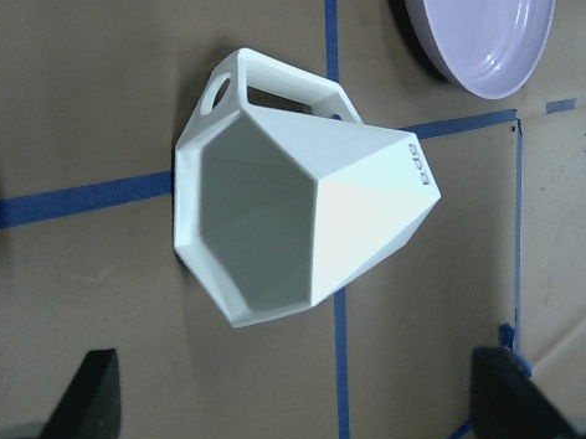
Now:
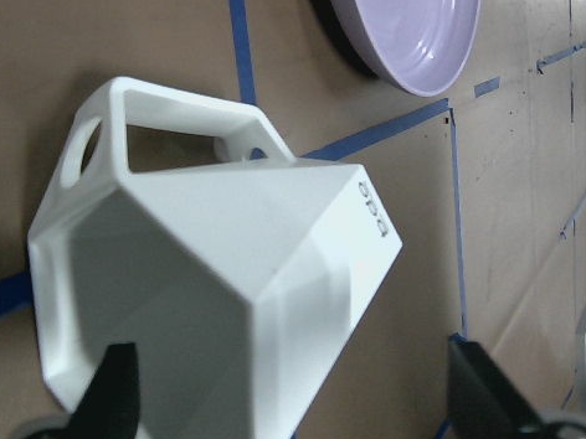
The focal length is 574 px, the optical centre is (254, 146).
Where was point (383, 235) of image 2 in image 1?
[424, 183]
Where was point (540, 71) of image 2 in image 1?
out of view
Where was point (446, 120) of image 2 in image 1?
[513, 129]
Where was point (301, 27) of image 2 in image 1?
[381, 31]
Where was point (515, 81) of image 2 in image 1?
out of view
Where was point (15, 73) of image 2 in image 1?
[178, 40]
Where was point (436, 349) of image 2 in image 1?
[486, 333]
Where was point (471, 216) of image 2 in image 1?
[532, 221]
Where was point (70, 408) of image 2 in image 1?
[189, 269]
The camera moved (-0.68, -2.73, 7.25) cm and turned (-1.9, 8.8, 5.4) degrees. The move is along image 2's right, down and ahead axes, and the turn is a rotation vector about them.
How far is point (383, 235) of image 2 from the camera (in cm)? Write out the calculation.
Match in image 1: (424, 183)
Lens distortion: small
Without the rotation = (424, 183) rotated by (1.9, -8.8, -5.4) degrees = (333, 151)
Parallax in y = 151 - 235 = -84 px
Pixels from centre = 151 - 146 = 5 px
Depth = (focal length * move down - pixels from centre * move ahead) / parallax = (574 * (-2.73) - 5 * 7.25) / (-84) = (-1567.02 - 36.25) / (-84) = -1603.27 / (-84) = 19.1 cm
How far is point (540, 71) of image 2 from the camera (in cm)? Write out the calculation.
Match in image 1: out of view, so can't triangulate
Depth ~ 65.5 cm
